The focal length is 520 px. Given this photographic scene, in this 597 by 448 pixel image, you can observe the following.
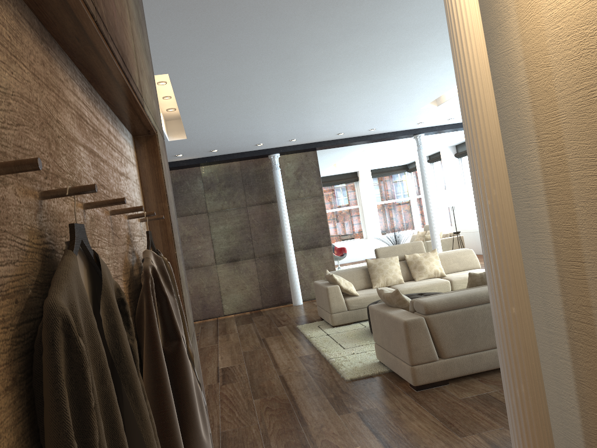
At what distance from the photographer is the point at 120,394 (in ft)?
3.57

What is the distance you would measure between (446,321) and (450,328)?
7 cm

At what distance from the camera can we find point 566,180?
235cm

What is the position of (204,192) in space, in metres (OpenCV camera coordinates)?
(-1.79, -0.60, 9.88)

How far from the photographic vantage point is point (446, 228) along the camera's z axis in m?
15.8

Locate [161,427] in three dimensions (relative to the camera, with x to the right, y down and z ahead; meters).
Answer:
(-0.39, 0.58, 1.49)

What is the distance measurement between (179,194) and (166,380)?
28.0 ft

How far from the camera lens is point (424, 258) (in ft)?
25.6

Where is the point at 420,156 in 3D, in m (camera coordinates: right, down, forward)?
(2.43, -1.34, 10.30)

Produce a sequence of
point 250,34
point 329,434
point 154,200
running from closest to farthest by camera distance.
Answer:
1. point 154,200
2. point 329,434
3. point 250,34

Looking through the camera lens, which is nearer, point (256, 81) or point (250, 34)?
point (250, 34)

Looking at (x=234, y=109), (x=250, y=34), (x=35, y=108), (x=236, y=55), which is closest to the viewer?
(x=35, y=108)

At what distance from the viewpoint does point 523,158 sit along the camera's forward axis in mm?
2642

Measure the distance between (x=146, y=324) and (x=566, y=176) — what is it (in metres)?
1.92

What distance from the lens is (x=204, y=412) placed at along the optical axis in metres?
1.76

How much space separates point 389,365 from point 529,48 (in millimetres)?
3099

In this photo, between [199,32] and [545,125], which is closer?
[545,125]

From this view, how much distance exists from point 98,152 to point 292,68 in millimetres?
3825

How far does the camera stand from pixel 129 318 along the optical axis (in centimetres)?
112

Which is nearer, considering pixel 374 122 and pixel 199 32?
pixel 199 32

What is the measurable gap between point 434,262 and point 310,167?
3486mm

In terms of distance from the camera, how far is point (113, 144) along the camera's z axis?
5.78ft

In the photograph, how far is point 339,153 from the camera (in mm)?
12063
